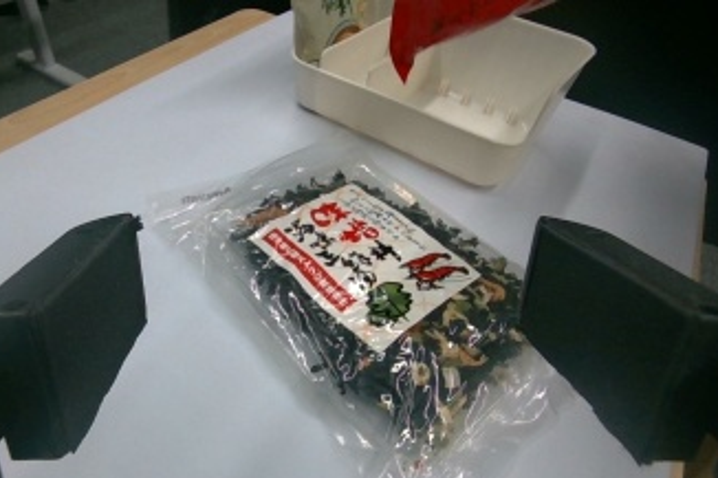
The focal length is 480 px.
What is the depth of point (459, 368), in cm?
26.2
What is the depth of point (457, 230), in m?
0.34
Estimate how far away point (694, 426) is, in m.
0.07
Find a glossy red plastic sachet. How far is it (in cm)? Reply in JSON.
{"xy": [430, 20], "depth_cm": 24.2}
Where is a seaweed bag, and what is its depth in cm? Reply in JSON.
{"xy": [382, 291], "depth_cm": 29.0}
